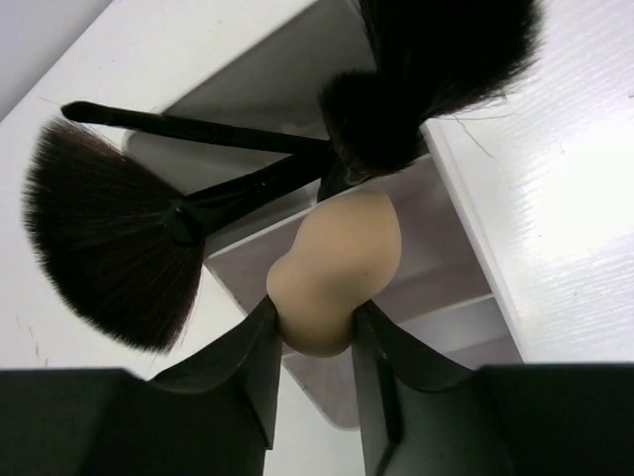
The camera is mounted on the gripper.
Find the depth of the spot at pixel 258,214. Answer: 16.5 centimeters.
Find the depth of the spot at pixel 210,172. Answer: 15.0 centimeters.
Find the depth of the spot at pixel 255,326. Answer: 10.5 centimeters.
